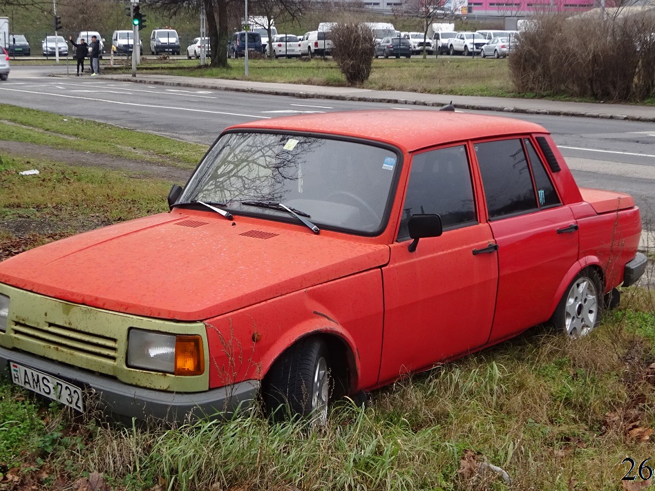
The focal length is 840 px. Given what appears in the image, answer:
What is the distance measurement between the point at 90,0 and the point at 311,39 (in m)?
18.6

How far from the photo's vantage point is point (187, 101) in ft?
92.1

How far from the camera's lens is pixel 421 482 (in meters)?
3.68

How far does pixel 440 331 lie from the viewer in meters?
4.75

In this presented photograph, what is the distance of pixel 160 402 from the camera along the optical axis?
11.7 ft

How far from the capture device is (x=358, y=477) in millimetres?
3593

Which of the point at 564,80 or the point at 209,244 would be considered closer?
the point at 209,244

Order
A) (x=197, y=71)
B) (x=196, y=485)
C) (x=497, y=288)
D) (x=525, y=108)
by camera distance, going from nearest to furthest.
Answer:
1. (x=196, y=485)
2. (x=497, y=288)
3. (x=525, y=108)
4. (x=197, y=71)

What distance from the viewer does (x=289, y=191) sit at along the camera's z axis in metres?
4.77

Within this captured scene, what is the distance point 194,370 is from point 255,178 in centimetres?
164

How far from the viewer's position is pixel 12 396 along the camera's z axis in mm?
4049

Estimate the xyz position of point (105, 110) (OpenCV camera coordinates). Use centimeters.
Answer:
(-648, -393, 2439)

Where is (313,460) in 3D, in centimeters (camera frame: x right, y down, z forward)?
(-6, 92, 361)

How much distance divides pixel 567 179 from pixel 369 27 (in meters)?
31.6

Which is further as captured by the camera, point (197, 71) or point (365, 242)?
point (197, 71)

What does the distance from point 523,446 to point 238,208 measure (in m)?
2.03

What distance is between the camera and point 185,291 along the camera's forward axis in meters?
3.74

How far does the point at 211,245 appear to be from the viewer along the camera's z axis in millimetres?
4348

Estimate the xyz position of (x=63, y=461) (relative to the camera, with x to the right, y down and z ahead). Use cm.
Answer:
(-115, 94, 365)

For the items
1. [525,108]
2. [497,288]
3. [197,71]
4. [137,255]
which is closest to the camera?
[137,255]

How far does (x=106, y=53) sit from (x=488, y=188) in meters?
75.5

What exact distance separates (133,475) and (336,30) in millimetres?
34452
